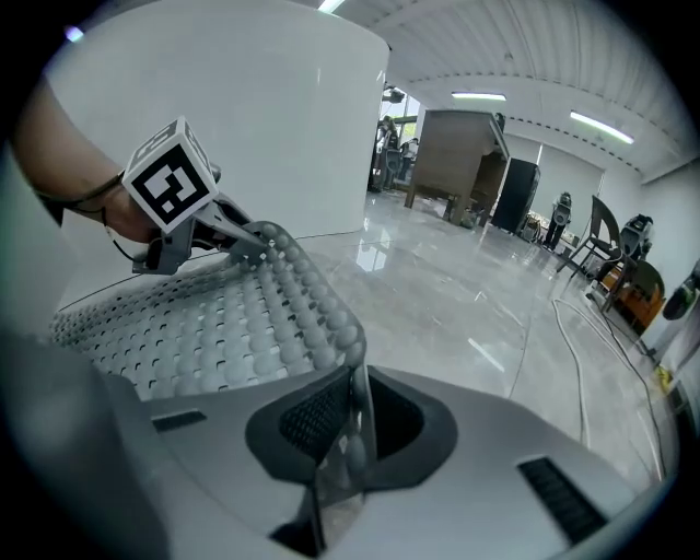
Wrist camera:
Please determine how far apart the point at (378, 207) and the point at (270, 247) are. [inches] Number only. 35.6
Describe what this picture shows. A gripper's jaws and a second hand-held gripper hold a bumpy grey sheet in a bright room with a shiny floor and furniture in the background.
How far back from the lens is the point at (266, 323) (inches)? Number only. 6.2
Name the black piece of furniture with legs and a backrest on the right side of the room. a chair
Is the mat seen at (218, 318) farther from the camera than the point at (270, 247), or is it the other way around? point at (270, 247)
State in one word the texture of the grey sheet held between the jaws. bumpy
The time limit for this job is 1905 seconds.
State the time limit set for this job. 1905 seconds
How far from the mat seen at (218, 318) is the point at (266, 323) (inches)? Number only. 2.5
